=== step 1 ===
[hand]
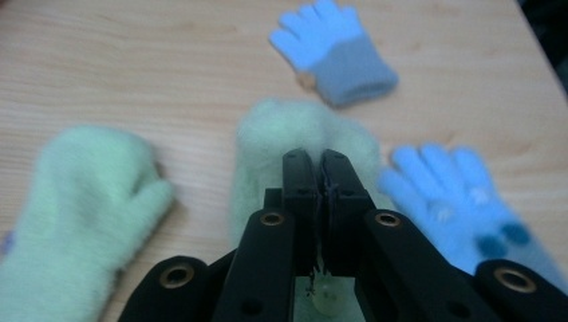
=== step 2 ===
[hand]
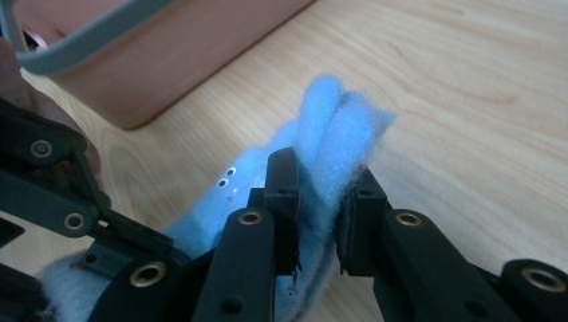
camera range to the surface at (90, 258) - 0.08 m.
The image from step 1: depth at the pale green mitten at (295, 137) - 0.12 m.
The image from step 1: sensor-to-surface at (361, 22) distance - 0.28 m.
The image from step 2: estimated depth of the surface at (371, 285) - 0.15 m.
